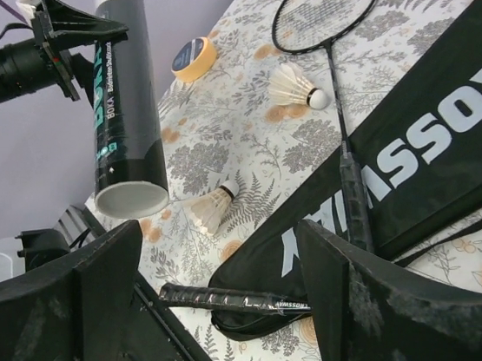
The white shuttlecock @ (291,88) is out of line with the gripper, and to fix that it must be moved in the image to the left.
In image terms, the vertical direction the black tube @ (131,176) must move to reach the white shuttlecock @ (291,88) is up.
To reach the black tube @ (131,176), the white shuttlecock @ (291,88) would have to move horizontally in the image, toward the left.
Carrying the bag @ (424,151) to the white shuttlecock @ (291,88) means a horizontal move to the left in the frame.
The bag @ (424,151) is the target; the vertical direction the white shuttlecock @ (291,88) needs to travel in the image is down.
